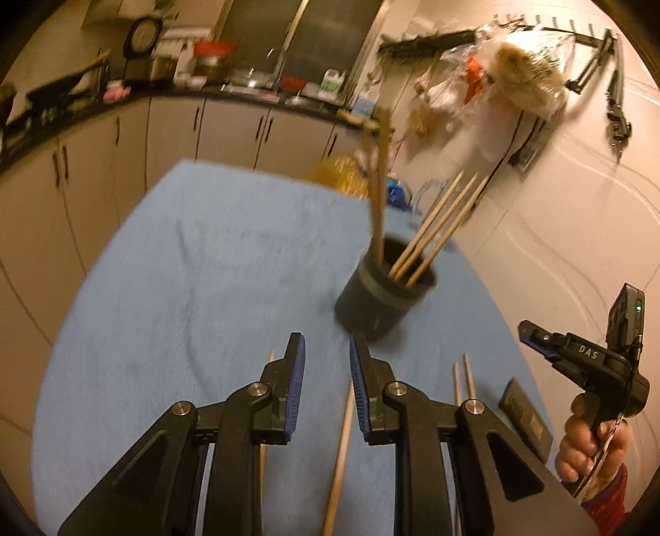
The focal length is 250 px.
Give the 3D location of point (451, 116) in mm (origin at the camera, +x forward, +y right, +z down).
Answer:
(781, 491, -630)

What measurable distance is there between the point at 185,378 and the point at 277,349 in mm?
97

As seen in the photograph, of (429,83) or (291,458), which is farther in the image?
(429,83)

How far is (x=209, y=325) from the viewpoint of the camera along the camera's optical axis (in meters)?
0.234

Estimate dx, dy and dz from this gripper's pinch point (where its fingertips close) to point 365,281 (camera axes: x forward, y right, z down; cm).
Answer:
(11.8, 3.7, -2.8)

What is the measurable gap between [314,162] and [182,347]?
1385 mm

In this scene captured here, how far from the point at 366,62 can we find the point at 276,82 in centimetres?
66.9

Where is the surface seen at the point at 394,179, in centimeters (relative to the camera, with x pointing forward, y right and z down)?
(96.2, 27.0, -38.8)

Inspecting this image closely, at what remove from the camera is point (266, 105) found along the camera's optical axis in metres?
1.102

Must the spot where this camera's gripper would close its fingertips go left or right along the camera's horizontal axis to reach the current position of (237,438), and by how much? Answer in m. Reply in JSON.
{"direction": "left", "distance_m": 0.024}

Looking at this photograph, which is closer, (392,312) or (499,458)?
(499,458)

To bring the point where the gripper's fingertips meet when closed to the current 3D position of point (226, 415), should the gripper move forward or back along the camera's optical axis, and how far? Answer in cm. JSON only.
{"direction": "back", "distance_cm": 6.7}

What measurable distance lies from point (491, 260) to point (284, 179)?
2.017 ft

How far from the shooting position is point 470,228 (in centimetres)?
73.6

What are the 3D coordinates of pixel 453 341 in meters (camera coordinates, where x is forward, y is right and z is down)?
(0.345, 0.191, 0.101)

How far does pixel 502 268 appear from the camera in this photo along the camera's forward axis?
1.966 ft

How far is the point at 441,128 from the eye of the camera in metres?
0.889

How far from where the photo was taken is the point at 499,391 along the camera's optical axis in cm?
29.8

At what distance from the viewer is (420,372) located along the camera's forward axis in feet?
0.931

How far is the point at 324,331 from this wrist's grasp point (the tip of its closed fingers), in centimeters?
15.5

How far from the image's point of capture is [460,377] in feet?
0.978

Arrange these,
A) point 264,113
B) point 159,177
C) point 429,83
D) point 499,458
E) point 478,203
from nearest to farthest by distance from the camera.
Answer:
point 499,458, point 478,203, point 429,83, point 264,113, point 159,177

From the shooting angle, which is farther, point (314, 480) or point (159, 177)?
point (159, 177)

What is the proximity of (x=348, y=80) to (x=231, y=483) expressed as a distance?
209.7 cm

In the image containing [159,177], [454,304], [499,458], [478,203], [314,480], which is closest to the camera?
[499,458]

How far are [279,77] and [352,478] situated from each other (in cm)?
201.4

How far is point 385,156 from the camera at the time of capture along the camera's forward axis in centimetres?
19.0
